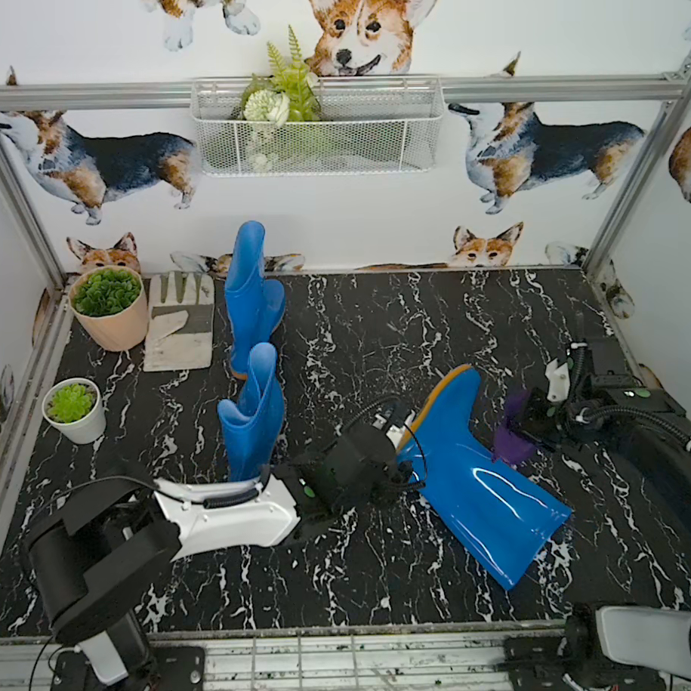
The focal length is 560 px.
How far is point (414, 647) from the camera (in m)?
0.79
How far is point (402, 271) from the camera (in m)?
1.27
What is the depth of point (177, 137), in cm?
102.5
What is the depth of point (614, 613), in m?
0.64
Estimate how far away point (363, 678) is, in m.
0.76
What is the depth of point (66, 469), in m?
0.95
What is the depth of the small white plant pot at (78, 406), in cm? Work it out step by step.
Endpoints: (57, 427), (98, 386)
Actual size ≈ 9.0 cm
Size in the image = √((98 - 57)² + (427 - 386)²) = 58 px
Depth = focal length · actual size / size in the image = 560 · 9.0 / 58 = 86.9 cm
